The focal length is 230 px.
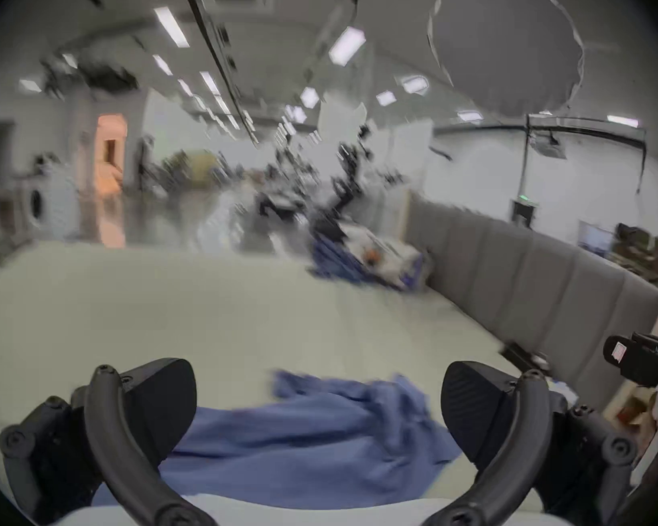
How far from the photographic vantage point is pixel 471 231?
706 millimetres

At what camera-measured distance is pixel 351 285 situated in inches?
33.63

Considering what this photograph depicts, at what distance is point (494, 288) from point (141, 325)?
0.987 m

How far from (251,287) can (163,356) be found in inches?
14.51

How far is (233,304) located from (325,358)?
11.41 inches

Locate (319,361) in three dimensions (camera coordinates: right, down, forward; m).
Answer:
(-0.019, 0.207, 0.454)

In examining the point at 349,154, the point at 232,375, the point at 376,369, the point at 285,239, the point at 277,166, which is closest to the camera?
the point at 232,375

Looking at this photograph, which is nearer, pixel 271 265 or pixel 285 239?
pixel 271 265

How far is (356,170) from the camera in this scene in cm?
236.7

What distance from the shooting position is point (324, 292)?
0.764m

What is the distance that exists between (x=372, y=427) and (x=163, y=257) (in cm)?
86.7

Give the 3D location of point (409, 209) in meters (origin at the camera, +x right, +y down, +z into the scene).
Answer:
(0.391, -0.257, 1.036)

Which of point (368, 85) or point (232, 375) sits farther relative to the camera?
point (368, 85)

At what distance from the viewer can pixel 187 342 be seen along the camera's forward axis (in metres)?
0.402

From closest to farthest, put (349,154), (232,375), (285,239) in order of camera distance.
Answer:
1. (232,375)
2. (349,154)
3. (285,239)

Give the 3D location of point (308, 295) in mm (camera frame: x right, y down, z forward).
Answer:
(-64, 103, 719)

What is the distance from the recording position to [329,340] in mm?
523

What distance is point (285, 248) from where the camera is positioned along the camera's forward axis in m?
2.702

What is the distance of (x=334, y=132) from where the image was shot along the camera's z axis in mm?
5437

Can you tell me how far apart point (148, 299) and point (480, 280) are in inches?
39.99

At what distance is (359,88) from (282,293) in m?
6.566

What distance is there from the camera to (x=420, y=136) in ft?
7.831
